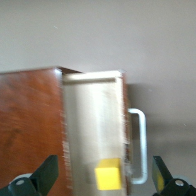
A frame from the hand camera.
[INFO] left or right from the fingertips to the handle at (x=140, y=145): right
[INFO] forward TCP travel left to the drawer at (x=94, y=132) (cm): 21.3
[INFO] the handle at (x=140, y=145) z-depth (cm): 49.8
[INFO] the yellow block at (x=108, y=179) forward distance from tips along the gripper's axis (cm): 17.2
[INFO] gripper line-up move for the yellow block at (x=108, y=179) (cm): right by 0.0, down by 12.2
